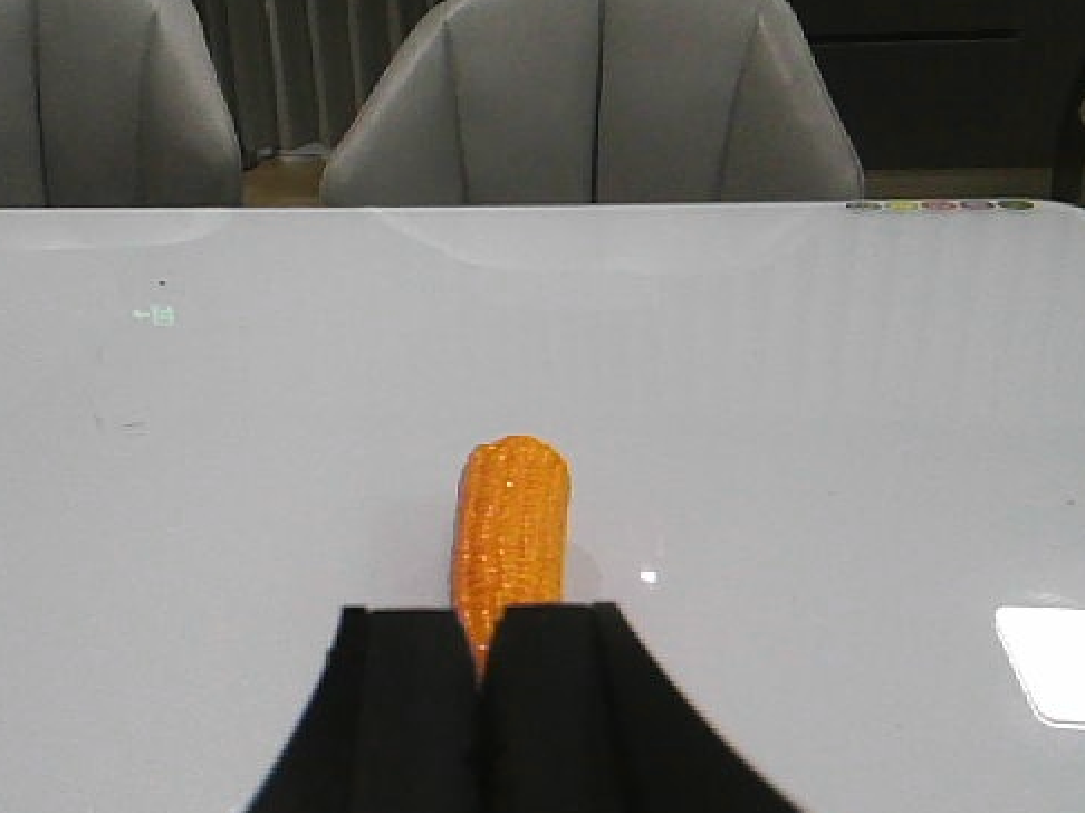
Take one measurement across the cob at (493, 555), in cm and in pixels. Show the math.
True size: about 4.1 cm
Endpoints: (452, 553), (565, 559)
Size in pixels = sqrt((565 - 452)^2 + (559 - 553)^2) = 113 px
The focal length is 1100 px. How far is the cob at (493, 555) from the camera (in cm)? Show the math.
Depth = focal length * true size / size in pixels = 1100 * 4.1 / 113 = 39.9 cm
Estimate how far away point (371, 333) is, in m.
0.67
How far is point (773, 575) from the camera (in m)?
0.44
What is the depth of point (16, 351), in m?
0.67
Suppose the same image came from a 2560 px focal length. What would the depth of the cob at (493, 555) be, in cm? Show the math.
Depth = focal length * true size / size in pixels = 2560 * 4.1 / 113 = 92.9 cm
